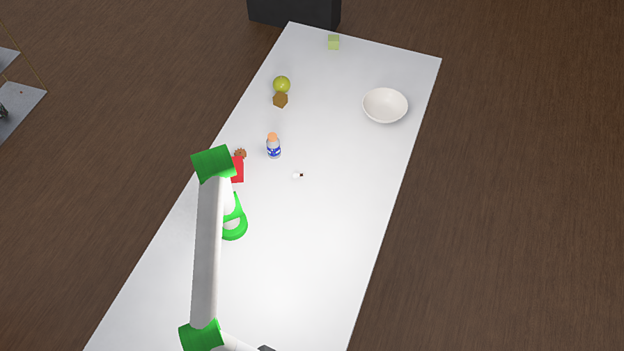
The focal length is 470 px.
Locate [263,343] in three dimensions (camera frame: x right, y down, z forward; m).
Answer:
(-0.123, 0.426, 1.189)

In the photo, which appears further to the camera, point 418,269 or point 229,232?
point 418,269

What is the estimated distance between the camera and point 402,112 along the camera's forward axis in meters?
1.577

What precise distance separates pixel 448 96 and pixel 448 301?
4.082 ft

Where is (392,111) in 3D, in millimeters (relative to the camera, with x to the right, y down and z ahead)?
(276, -221, 1611)

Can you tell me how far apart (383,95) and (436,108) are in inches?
46.45

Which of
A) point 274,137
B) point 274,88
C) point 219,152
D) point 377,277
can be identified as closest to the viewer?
point 219,152

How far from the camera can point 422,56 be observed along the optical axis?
176.7 centimetres

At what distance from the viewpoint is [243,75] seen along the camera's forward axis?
2864mm

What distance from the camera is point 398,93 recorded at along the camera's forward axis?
160.4 cm

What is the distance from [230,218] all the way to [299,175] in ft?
0.940

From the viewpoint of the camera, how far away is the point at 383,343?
1977 millimetres

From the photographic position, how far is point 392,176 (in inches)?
57.75

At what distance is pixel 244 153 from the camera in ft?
4.926

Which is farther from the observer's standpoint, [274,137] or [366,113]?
[366,113]

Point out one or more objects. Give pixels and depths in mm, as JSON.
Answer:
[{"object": "bottle", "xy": [273, 145], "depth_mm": 1451}, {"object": "bowl", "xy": [384, 104], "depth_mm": 1627}, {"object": "cube", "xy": [280, 99], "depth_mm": 1599}]

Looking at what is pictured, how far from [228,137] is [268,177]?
0.702ft

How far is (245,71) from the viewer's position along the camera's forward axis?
2884mm
